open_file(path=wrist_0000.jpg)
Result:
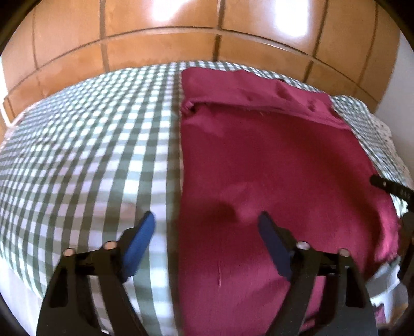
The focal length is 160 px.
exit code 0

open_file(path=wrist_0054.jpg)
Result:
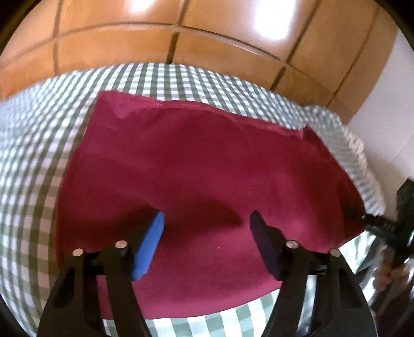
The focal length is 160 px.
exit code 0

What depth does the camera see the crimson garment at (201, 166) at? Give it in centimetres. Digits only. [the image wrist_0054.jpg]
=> 14.8
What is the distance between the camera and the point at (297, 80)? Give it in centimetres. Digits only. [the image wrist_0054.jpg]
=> 48.2
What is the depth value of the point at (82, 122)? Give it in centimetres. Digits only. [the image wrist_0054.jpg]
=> 18.7
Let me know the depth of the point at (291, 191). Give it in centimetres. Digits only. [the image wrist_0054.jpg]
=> 16.4
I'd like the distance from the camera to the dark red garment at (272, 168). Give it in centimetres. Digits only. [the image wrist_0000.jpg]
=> 16.2
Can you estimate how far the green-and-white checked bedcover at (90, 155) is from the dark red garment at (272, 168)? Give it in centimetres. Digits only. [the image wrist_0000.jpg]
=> 22.2
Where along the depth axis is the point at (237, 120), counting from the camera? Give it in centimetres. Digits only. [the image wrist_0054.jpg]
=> 21.7
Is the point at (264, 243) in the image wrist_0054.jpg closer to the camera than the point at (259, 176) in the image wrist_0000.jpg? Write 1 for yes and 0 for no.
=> 1
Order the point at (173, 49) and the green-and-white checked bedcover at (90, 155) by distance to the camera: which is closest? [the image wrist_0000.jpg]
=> green-and-white checked bedcover at (90, 155)
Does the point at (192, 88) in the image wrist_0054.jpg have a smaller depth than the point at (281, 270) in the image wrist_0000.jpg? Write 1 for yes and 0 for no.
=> 0
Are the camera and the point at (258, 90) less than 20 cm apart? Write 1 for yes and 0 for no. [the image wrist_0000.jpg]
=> 0
